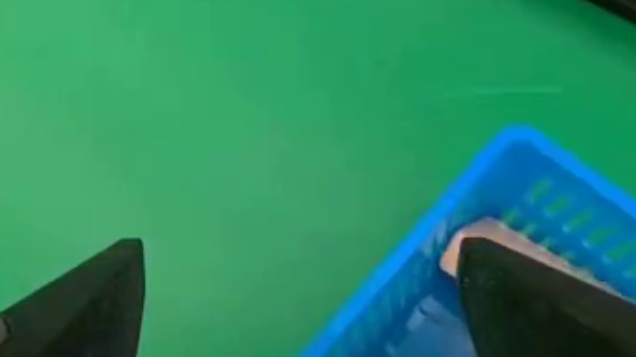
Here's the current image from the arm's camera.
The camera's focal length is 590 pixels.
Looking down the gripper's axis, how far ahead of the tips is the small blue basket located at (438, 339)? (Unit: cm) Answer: 6.9cm.
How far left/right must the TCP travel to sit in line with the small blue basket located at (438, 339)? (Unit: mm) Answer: Right by 56mm.
